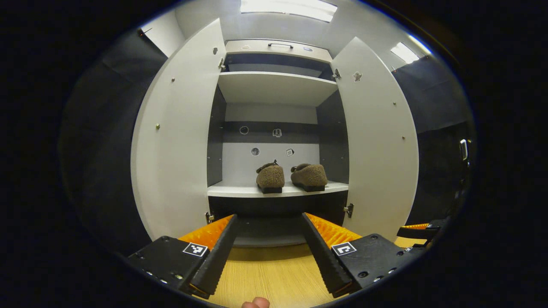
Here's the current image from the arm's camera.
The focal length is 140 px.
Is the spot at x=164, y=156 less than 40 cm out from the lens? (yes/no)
Yes
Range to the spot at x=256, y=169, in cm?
66.2 cm
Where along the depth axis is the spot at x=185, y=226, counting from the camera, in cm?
19.2 cm
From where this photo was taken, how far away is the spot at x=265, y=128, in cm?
66.6 cm
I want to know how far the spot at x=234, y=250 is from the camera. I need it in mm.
379 mm
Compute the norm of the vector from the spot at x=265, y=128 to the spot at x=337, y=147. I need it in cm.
35.6 cm
